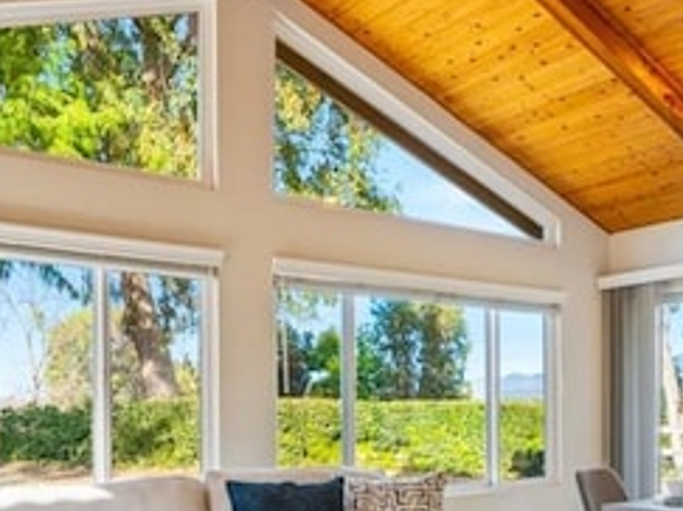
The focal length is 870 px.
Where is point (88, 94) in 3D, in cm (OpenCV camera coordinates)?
(-115, -71, 411)

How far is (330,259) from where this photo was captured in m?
4.68

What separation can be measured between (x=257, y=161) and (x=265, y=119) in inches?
9.2

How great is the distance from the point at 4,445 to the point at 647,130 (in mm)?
3749

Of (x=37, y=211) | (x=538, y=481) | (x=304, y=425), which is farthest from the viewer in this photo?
(x=538, y=481)

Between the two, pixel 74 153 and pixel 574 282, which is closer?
pixel 74 153

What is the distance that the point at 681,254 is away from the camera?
223 inches

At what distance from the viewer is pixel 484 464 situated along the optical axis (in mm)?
5261

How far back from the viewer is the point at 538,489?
541 centimetres

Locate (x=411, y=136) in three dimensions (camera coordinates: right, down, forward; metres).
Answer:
(0.42, -0.68, 5.37)

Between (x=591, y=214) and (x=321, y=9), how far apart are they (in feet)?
7.55

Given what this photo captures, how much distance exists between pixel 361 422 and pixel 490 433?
1009 mm

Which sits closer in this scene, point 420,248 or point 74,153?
point 74,153

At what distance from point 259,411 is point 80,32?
193 centimetres

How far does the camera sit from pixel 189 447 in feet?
13.4

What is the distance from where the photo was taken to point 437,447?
5.04m

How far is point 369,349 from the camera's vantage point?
15.9ft

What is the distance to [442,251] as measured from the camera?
5.20 meters

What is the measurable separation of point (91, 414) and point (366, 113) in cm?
238

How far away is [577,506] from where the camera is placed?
5585 millimetres

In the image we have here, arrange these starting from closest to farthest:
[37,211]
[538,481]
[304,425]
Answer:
[37,211]
[304,425]
[538,481]

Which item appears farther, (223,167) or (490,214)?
(490,214)

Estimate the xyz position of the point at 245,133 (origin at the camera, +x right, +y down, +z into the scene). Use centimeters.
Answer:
(-48, -59, 452)
